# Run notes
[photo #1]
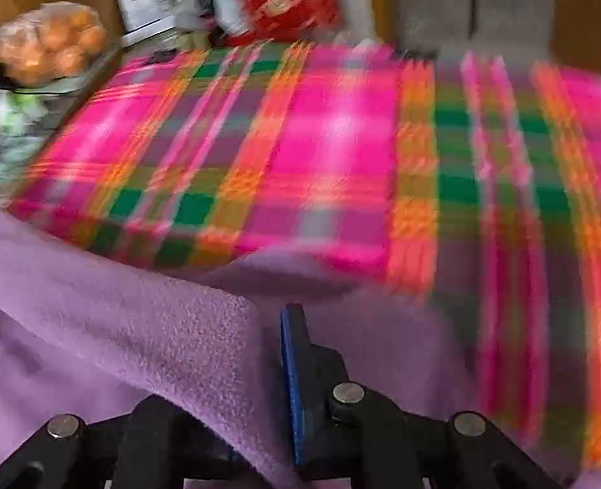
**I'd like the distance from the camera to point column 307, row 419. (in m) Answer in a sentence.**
Its depth is about 0.076 metres.

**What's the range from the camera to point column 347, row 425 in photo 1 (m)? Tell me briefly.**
About 0.075 metres.

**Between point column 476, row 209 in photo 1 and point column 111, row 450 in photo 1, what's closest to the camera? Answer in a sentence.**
It's point column 111, row 450 in photo 1.

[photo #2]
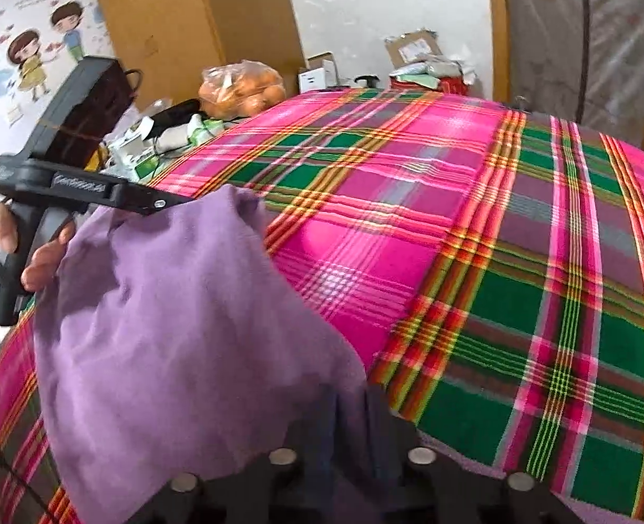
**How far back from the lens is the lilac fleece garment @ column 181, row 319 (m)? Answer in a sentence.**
The depth is 0.158 metres.

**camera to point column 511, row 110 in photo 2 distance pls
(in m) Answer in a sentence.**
I'd estimate 0.366 metres.

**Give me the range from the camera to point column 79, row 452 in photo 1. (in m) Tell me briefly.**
Depth: 0.058 metres.

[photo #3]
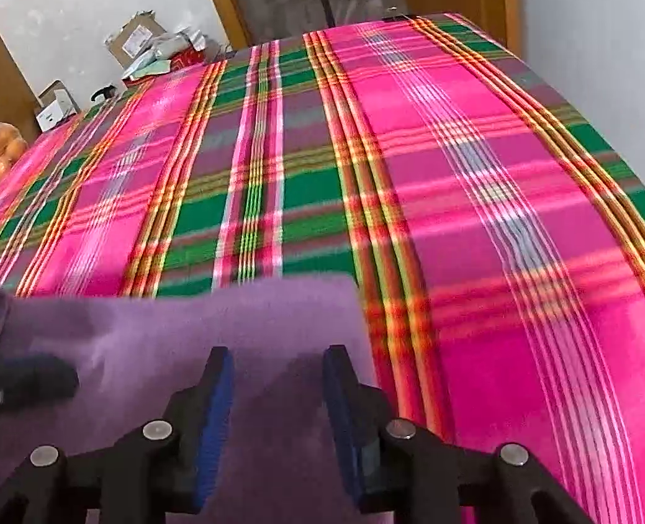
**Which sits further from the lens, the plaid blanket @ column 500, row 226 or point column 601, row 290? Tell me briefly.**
the plaid blanket @ column 500, row 226

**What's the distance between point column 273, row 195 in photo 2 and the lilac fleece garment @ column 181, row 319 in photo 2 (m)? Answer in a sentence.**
My estimate is 0.154 metres.

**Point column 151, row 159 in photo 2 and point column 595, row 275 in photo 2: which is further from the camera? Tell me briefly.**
Point column 151, row 159 in photo 2, I'd say.

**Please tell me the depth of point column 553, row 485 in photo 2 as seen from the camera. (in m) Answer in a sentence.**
The depth is 0.080 metres.

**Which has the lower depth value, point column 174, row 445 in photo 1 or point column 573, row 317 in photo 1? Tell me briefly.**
Point column 174, row 445 in photo 1.

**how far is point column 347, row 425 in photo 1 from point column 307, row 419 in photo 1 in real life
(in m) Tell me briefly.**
approx 0.008 metres

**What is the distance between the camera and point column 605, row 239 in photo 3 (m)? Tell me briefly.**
Somewhere near 0.160 metres.

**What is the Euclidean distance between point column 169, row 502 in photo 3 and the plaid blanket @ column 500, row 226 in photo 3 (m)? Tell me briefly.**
Approximately 0.185 metres.

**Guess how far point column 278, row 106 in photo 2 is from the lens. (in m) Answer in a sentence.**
The depth is 0.547 metres.

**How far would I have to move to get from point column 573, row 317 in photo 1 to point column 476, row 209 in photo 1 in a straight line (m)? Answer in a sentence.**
It comes to 0.101 metres.

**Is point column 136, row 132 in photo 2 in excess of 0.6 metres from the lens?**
yep

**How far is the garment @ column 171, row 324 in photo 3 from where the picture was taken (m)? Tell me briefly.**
Depth: 0.155 metres.

